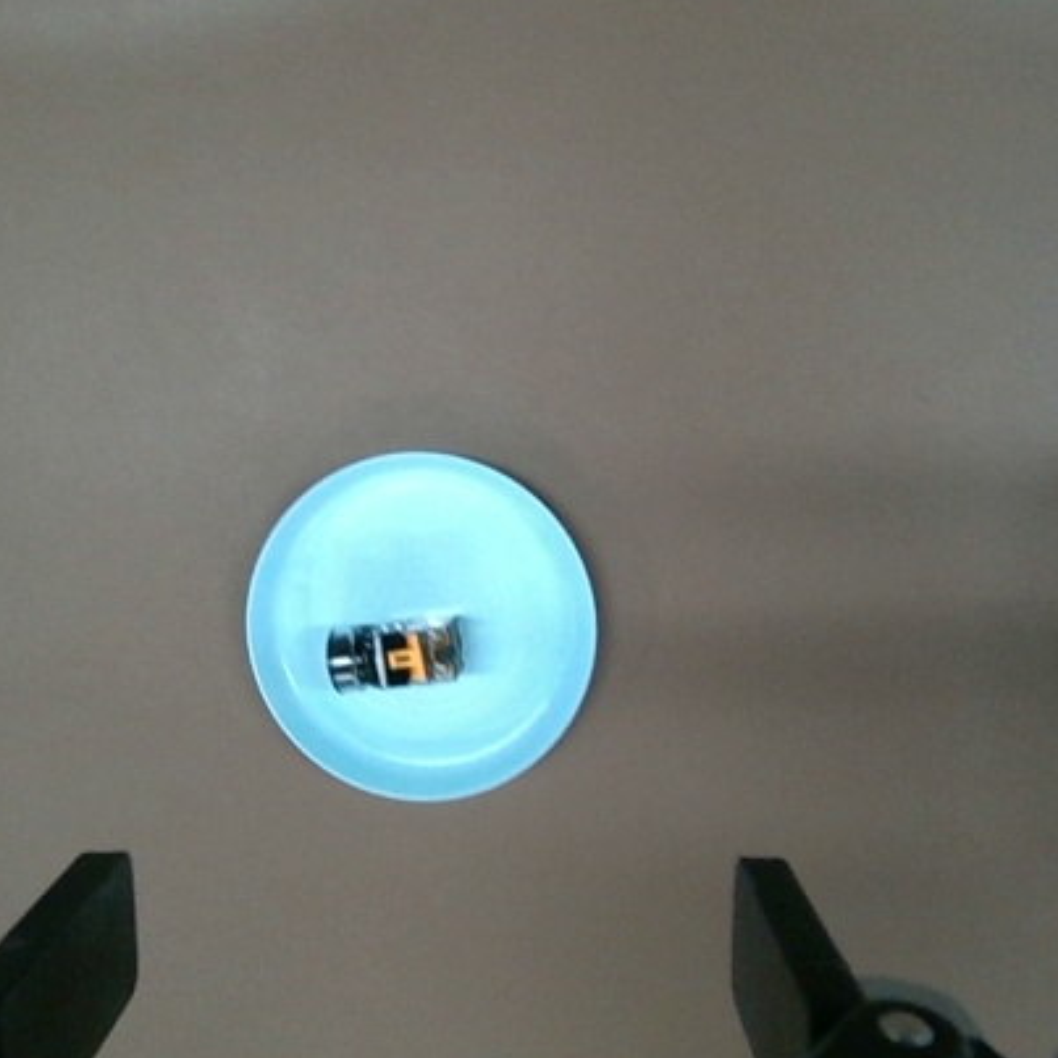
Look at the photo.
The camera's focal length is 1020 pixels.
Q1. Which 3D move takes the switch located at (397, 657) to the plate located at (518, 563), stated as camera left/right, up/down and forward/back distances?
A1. right by 0.062 metres, up by 0.047 metres, forward by 0.020 metres

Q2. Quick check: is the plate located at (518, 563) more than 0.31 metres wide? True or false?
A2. false

